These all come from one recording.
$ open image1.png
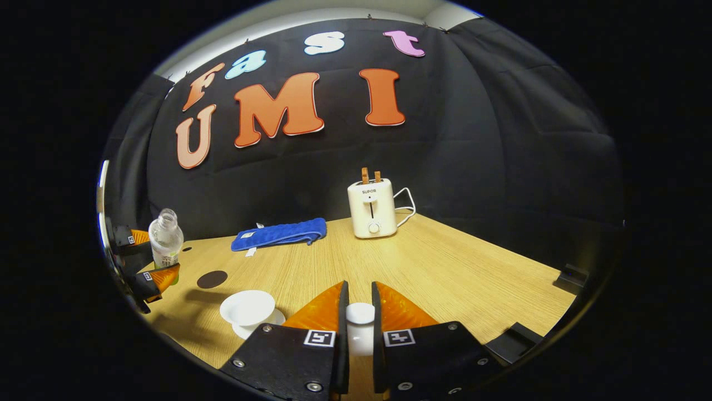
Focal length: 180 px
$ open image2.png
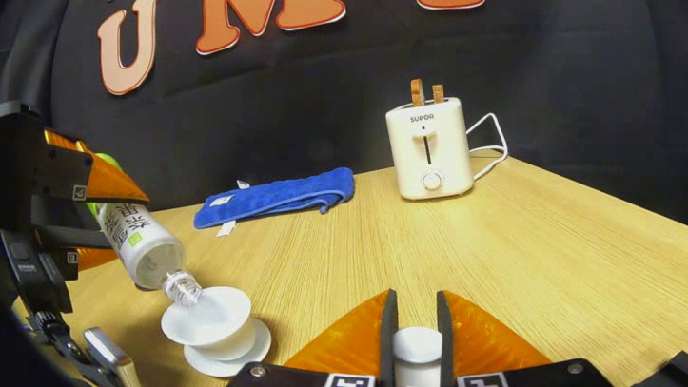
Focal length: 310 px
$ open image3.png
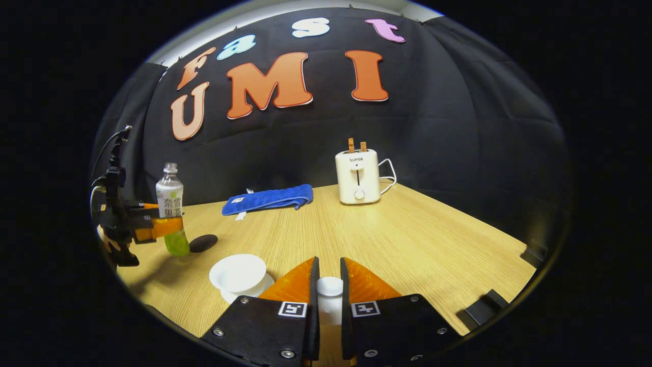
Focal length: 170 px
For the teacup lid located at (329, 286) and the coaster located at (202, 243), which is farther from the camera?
coaster
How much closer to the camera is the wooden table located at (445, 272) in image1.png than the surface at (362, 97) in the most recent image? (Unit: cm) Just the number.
33.1
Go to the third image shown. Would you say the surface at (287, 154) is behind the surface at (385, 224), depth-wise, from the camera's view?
yes
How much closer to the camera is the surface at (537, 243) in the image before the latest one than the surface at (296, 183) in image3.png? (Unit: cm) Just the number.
44.8
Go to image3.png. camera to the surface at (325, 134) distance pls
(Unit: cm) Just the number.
65.1
